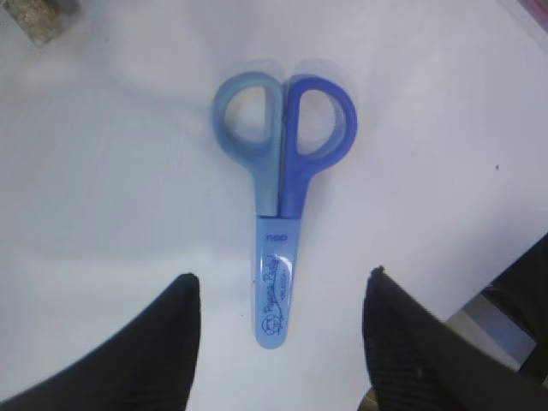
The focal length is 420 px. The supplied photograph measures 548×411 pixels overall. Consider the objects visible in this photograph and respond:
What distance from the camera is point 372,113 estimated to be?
0.515 feet

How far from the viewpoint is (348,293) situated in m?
0.189

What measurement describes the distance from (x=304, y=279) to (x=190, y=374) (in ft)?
0.277

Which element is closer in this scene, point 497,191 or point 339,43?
point 339,43

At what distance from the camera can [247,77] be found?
14.9cm

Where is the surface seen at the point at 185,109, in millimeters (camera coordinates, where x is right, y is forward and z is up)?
(-32, 154, 30)

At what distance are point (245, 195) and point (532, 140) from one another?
0.113 m

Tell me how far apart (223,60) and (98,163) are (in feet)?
0.202

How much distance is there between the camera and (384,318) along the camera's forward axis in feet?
0.328

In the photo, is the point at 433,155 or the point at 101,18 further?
the point at 433,155

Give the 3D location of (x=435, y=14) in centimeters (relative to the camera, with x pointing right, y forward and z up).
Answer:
(5.4, 14.4, 6.0)

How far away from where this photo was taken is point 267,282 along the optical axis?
0.176 meters

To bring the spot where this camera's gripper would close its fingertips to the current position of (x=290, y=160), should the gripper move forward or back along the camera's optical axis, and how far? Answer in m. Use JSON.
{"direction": "forward", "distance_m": 0.037}

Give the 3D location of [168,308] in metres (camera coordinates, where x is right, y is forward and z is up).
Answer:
(-0.024, 0.096, -0.026)

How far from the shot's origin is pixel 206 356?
200mm

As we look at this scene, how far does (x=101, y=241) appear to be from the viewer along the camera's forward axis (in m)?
0.174

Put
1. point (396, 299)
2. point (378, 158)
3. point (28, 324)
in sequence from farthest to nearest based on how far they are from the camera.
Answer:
point (28, 324) > point (378, 158) > point (396, 299)

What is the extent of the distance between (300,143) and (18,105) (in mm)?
102

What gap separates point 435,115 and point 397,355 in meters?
0.098

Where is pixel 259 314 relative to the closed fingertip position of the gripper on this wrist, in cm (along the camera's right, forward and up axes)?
(-0.9, 6.3, -2.2)

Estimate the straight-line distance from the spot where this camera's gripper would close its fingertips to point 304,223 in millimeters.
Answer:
57

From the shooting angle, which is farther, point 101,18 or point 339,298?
point 339,298

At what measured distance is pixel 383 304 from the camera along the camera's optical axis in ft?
0.329

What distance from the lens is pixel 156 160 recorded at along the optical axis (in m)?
0.161

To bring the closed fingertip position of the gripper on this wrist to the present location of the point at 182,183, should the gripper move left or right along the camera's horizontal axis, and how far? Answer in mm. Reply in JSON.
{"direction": "left", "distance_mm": 38}

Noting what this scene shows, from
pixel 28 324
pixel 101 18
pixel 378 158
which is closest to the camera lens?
pixel 101 18

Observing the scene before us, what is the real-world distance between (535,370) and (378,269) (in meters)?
0.275
